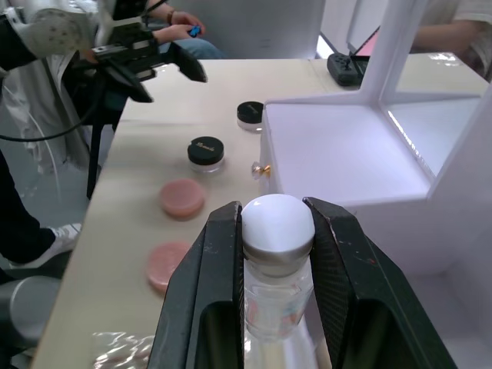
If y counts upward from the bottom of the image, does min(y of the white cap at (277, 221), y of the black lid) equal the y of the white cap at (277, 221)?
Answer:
yes
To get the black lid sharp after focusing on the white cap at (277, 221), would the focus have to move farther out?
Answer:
yes
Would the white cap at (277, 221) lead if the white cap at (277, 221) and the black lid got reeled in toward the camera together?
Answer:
yes
